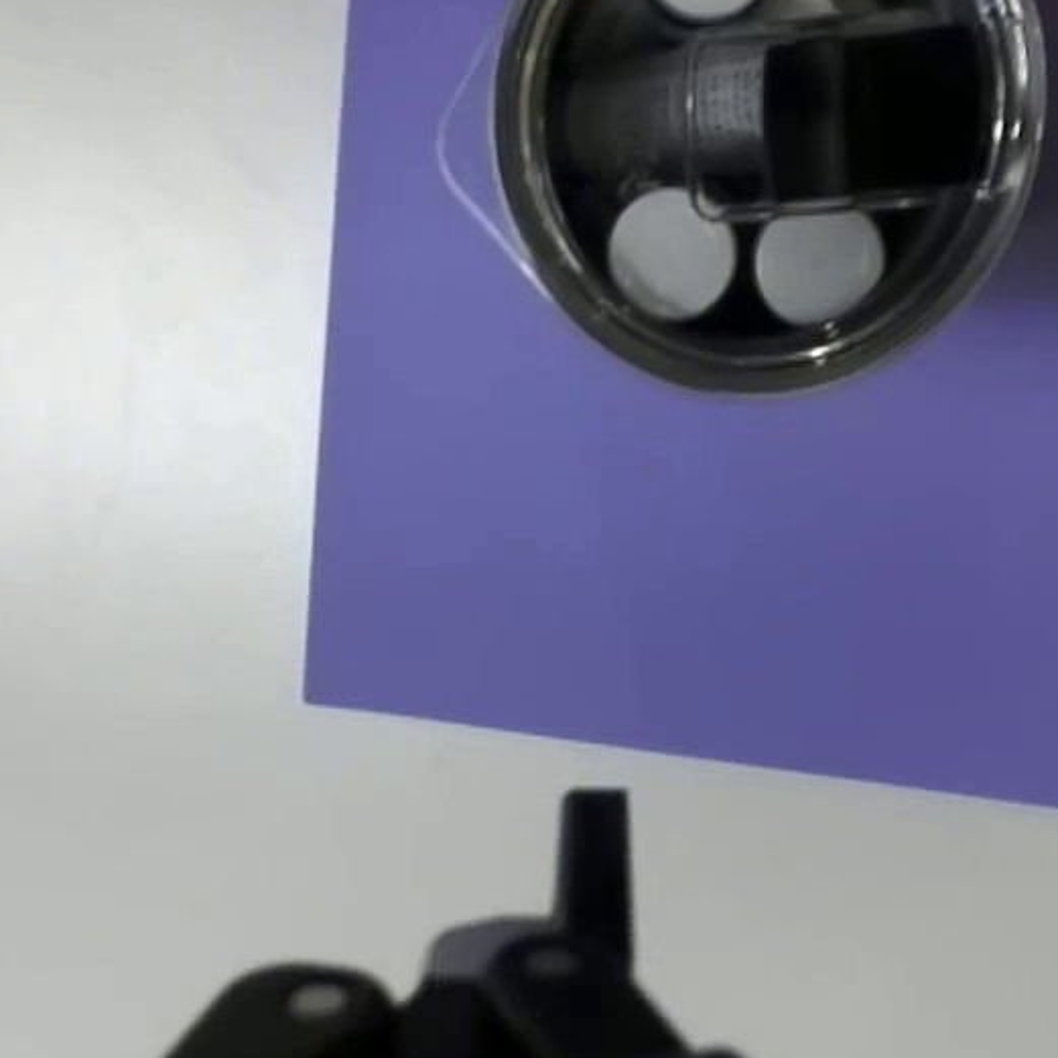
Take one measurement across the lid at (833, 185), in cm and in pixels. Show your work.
True size ≈ 8.4 cm
Opposite edges: (502, 185), (1030, 185)
Apparent size = 1030 - 502 = 528 px
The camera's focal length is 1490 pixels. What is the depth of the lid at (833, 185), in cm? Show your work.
Depth = focal length × true size / apparent size = 1490 × 8.4 / 528 = 23.7 cm
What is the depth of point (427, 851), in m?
0.400
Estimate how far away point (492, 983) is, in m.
0.121
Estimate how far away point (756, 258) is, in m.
0.252
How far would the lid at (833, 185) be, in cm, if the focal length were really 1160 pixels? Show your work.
Depth = focal length × true size / apparent size = 1160 × 8.4 / 528 = 18.5 cm
